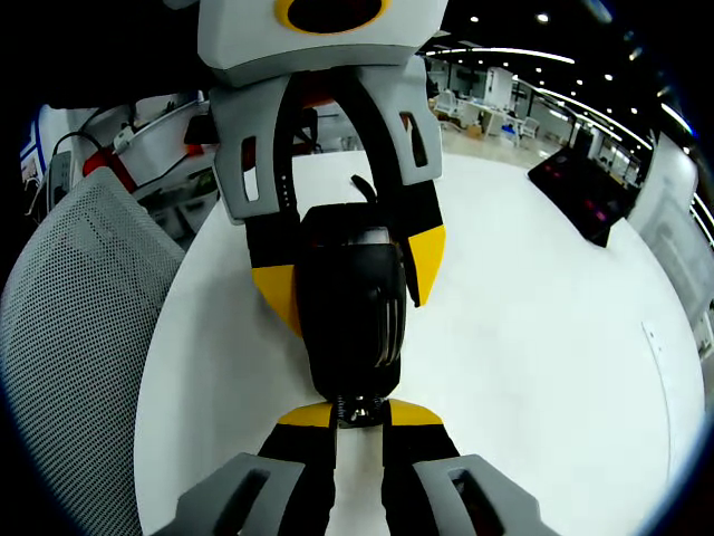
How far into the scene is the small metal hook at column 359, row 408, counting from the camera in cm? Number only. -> 11.1
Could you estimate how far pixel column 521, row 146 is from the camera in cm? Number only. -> 297.3
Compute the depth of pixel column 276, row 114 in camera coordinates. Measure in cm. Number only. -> 7.5
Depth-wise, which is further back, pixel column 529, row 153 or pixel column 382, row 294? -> pixel column 529, row 153
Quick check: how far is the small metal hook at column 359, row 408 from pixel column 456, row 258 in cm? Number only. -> 14.6
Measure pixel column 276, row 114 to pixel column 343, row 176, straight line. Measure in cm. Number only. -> 28.1
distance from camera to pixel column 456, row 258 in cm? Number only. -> 19.3
